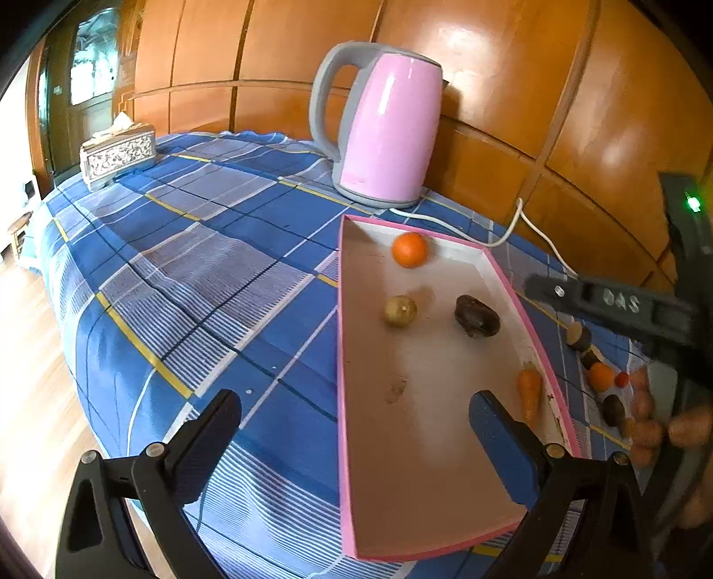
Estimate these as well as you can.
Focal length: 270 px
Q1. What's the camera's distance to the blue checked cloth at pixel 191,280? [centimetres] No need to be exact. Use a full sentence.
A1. From the viewpoint of this photo, the blue checked cloth at pixel 191,280 is 22 cm away.

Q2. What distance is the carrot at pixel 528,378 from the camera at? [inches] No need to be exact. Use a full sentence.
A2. The camera is separated from the carrot at pixel 528,378 by 8 in.

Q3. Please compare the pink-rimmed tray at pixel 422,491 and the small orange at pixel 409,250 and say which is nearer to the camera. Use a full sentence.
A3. When the pink-rimmed tray at pixel 422,491 and the small orange at pixel 409,250 are compared by distance to the camera, the closer is the pink-rimmed tray.

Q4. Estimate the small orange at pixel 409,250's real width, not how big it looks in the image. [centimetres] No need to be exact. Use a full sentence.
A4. The small orange at pixel 409,250 is roughly 4 cm across.

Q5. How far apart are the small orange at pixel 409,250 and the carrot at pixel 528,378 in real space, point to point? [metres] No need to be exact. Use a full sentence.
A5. The small orange at pixel 409,250 and the carrot at pixel 528,378 sit about 0.17 m from each other.

